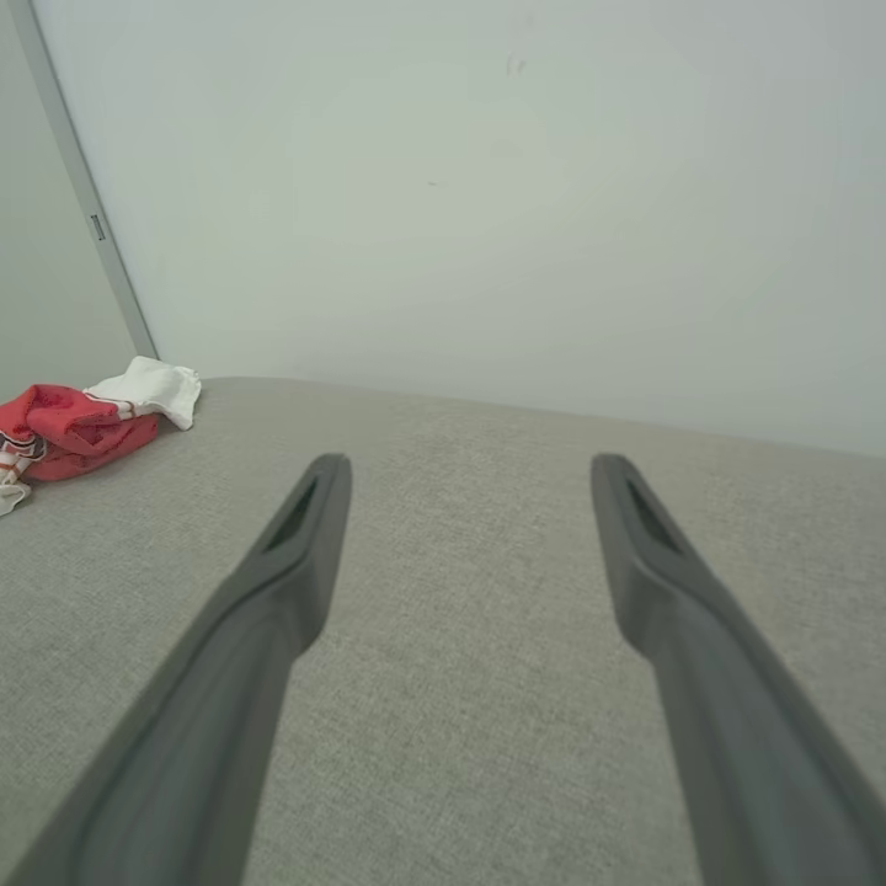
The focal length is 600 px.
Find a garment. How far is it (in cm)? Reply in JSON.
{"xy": [59, 428], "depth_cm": 40.3}
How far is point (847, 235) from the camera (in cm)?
44.7
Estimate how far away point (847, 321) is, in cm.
47.1
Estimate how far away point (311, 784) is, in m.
0.209
